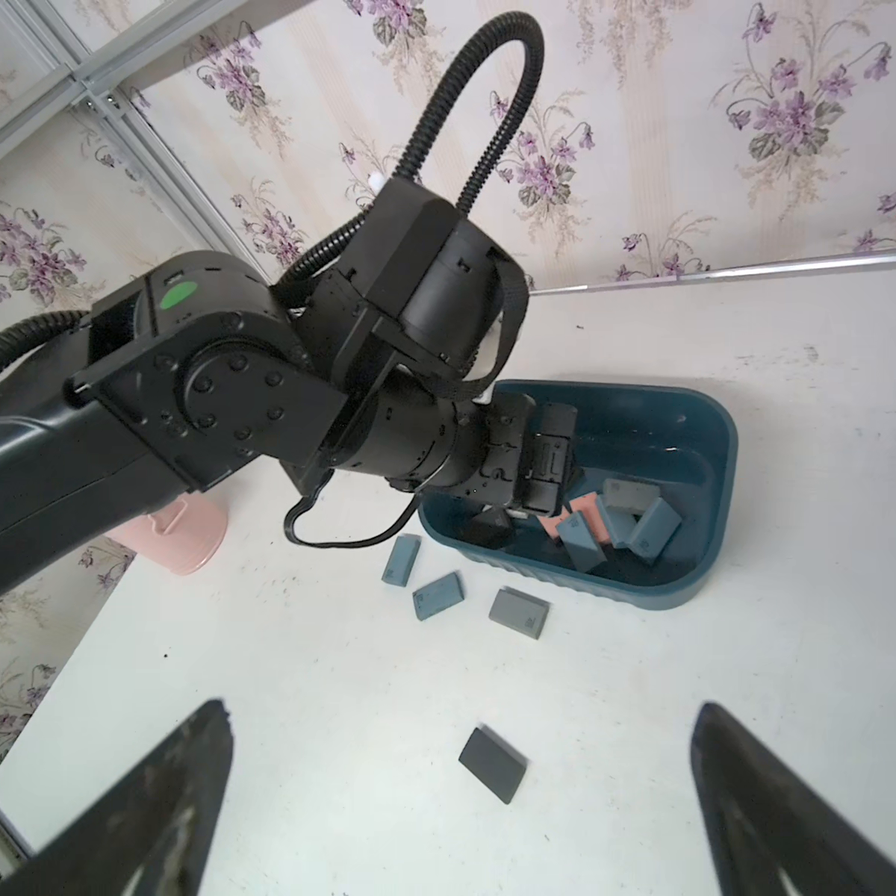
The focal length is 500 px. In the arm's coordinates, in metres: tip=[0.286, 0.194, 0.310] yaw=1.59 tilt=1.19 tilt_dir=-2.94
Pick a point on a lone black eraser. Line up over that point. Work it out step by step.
Lone black eraser: pixel (493, 761)
Spot straight below the gripper: (651, 840)
Offset right in the picture ≈ -0.098 m
Offset up in the picture ≈ 0.044 m
Picture right, in the arm's axes = (cos(yaw), sin(yaw)) = (cos(1.59), sin(1.59)) = (-0.019, 1.000)
Picture up, in the arm's axes = (-sin(yaw), cos(yaw)) = (-1.000, -0.019)
Move = offset right · picture right + offset up · picture up = -0.098 · (-0.019, 1.000) + 0.044 · (-1.000, -0.019) = (-0.042, -0.099) m
New position = tip + move = (0.286, 0.194) + (-0.042, -0.099) = (0.244, 0.095) m
Distance to move = √((-0.042)² + (-0.099)²) = 0.108 m
Lined up to begin with (within 0.02 m)? 0.108 ≥ 0.02, so no
